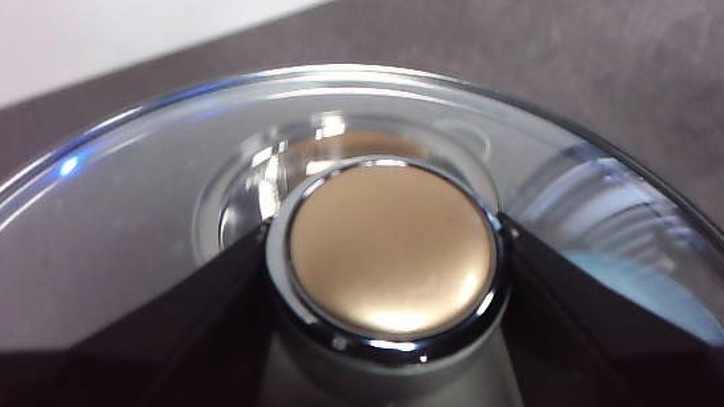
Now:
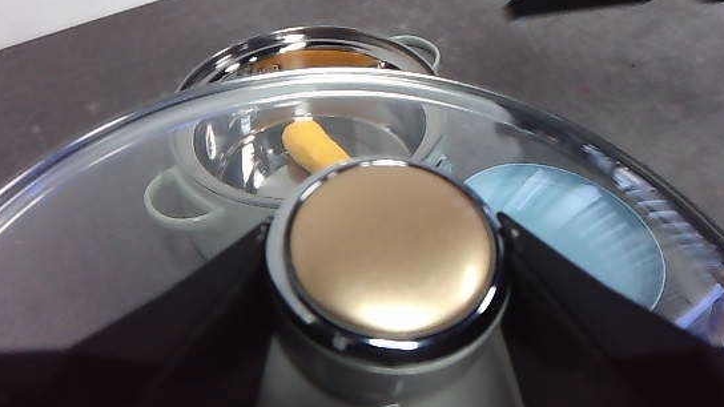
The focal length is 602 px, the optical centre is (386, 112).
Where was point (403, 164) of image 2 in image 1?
moved
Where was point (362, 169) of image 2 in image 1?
moved
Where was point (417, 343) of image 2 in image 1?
moved
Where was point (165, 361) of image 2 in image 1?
on the gripper
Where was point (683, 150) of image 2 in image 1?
out of view
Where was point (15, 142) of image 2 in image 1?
hidden
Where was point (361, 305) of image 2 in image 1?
moved
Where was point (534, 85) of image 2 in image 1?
hidden
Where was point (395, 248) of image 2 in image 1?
moved
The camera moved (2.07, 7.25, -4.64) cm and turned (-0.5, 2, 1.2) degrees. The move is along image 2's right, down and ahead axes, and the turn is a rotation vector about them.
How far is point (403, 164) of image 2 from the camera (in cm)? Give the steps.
Match in image 1: it moved, so can't triangulate
Estimated depth ≈ 11.6 cm
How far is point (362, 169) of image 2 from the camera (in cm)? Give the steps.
Match in image 1: it moved, so can't triangulate
Estimated depth ≈ 11.5 cm
